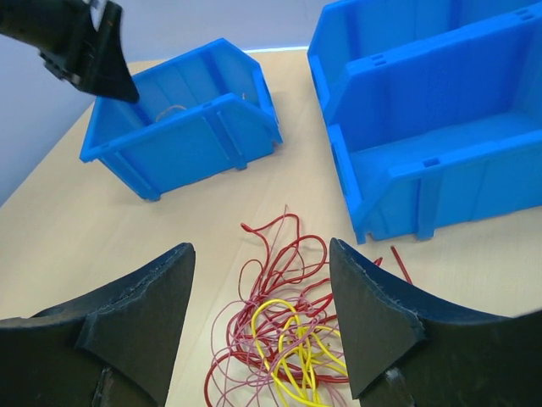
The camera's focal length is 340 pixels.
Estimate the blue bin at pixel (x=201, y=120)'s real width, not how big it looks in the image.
roughly 23.8 cm
